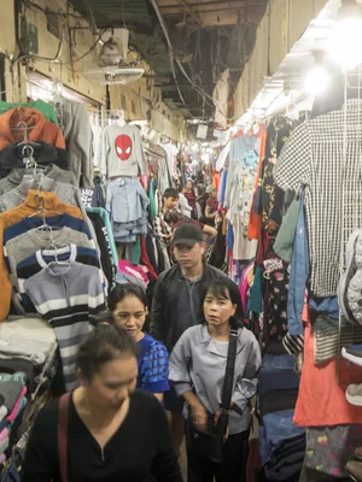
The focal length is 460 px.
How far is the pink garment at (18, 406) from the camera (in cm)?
202.9
